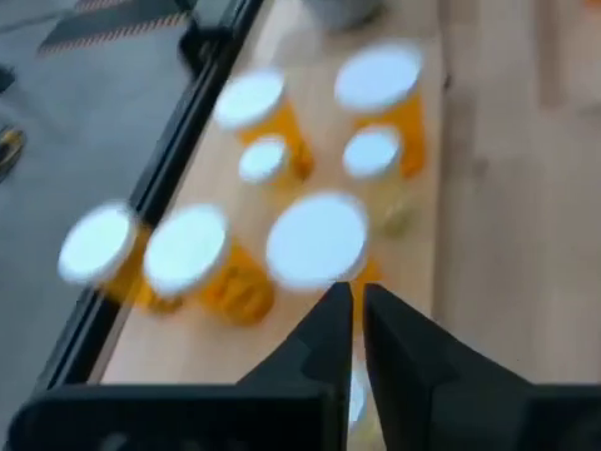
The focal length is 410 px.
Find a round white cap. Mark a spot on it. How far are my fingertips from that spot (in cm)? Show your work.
Where the fingertips would meet: at (358, 300), depth ≈ 11.0 cm
Round white cap: at (187, 246), depth ≈ 19.6 cm
Forward = object depth − fingertip depth = 19.6 − 11.0 = 8.6 cm
Right of the fingertips ≈ -7.5 cm
Down from the fingertips ≈ -1.1 cm
Total distance = √(forward² + right² + down²) = √(8.6² + (-7.5)² + (-1.1)²) = 11.5 cm
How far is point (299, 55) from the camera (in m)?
0.444
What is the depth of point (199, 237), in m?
0.197
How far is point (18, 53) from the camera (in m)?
3.182
